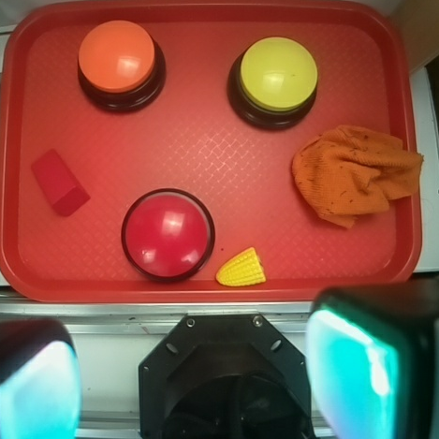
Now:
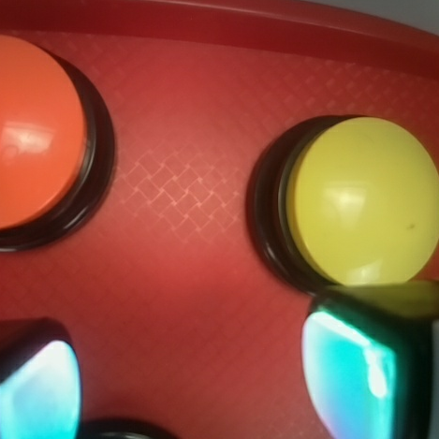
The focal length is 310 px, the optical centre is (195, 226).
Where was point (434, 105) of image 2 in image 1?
[331, 36]
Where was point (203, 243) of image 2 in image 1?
[208, 108]
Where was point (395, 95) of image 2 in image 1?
[305, 34]
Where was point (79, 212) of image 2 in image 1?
[152, 91]
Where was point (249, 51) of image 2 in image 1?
[225, 23]
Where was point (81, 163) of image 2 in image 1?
[154, 65]
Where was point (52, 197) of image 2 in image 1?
[144, 76]
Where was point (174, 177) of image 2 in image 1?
[193, 80]
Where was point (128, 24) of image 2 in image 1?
[169, 18]
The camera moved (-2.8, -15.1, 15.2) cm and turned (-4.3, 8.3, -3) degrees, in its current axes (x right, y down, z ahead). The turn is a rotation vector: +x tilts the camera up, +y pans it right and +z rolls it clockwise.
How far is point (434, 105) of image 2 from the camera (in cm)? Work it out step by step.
Match in image 1: (331, 36)
Lens distortion: too large to triangulate
Depth ≈ 16.7 cm
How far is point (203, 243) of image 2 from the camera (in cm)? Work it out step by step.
Match in image 1: (208, 108)
Lens distortion: small
With the camera's turn undone = (208, 108) rotated by (4.3, -8.3, 3) degrees = (170, 80)
Shift in y = 80 - 243 = -163 px
Pixels from centre = 80 - 226 = -146 px
Depth = (focal length * move down - pixels from centre * move ahead) / shift = (310 * (-15.1) - (-146) * 15.2) / (-163) = (-4681 - (-2219.2)) / (-163) = -2461.8 / (-163) = 15.1 cm
